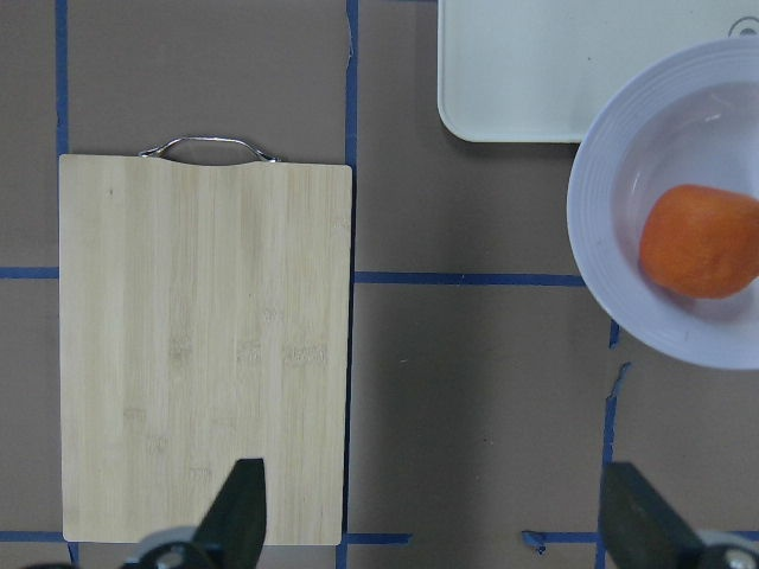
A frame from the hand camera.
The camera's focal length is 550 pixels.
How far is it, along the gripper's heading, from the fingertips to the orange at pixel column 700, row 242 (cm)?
19.8 cm

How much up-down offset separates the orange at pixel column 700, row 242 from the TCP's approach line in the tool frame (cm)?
Up 6.4 cm

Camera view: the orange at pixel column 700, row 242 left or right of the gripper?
Right

